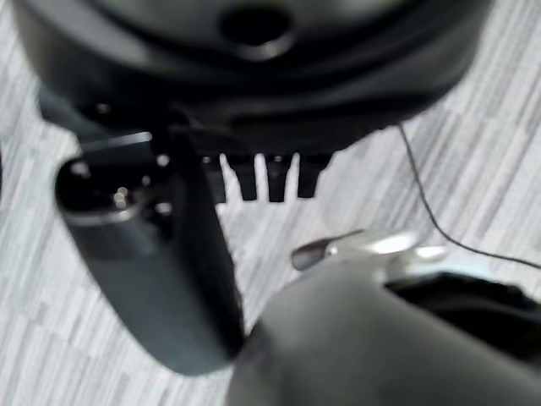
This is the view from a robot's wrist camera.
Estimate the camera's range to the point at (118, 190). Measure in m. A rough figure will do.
0.05 metres
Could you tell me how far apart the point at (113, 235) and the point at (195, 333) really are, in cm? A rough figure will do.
3 centimetres
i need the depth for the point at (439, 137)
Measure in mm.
558 millimetres
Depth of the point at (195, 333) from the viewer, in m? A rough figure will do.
0.06 metres
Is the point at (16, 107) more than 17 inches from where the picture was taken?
yep
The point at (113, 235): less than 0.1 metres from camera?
yep
